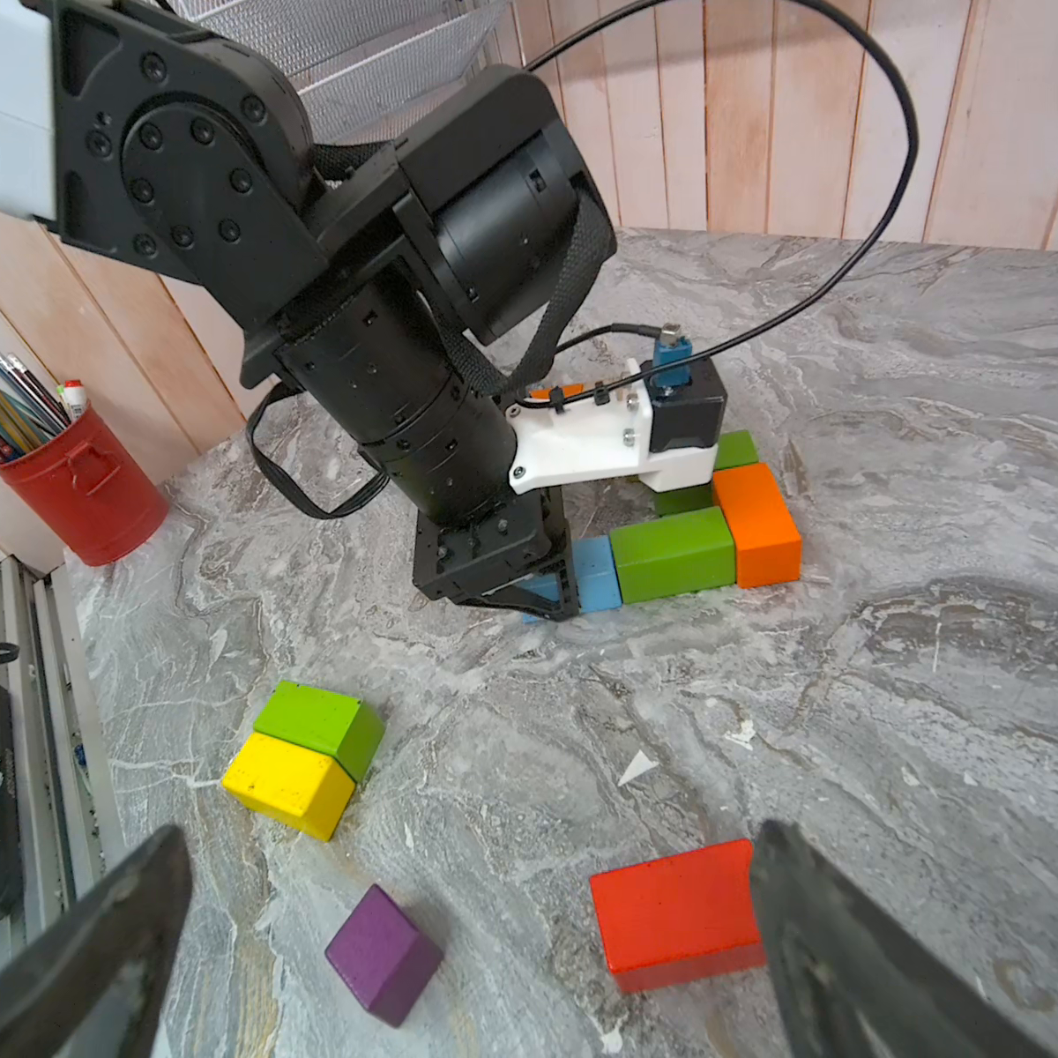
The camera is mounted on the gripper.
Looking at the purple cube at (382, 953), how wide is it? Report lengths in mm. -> ~38 millimetres.
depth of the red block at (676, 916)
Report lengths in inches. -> ~8 inches.
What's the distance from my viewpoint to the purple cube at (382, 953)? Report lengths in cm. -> ~22 centimetres.
